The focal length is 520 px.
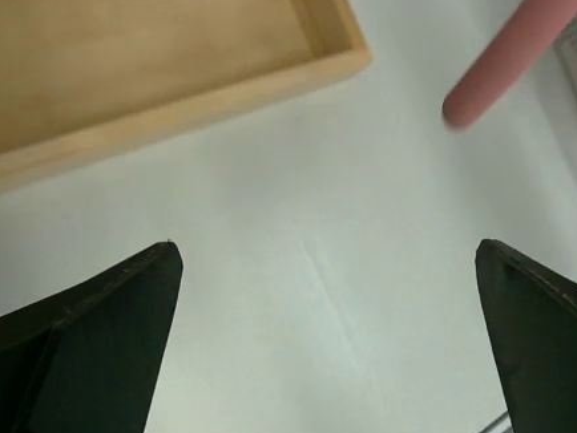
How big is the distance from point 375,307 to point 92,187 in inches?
10.94

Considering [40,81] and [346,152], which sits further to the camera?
[346,152]

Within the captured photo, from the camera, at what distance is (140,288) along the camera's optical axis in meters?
0.12

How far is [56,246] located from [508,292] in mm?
377

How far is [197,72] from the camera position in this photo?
469mm

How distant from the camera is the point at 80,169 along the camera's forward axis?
43.1 centimetres

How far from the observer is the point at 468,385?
528mm

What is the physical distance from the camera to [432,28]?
0.57 metres

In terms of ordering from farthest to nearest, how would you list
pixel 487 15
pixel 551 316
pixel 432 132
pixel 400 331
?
pixel 487 15, pixel 432 132, pixel 400 331, pixel 551 316

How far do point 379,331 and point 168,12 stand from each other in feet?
1.17

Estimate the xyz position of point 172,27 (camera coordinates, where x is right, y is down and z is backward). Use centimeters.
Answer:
(-10.5, -17.1, -46.6)

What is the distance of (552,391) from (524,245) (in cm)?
52.7

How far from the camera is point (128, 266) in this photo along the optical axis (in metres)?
0.13

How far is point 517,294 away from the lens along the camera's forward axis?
11.7cm

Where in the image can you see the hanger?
(556, 15)

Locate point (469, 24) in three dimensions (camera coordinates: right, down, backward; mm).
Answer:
(217, -230, -595)

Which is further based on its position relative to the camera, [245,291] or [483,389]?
[483,389]

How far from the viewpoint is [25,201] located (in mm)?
415
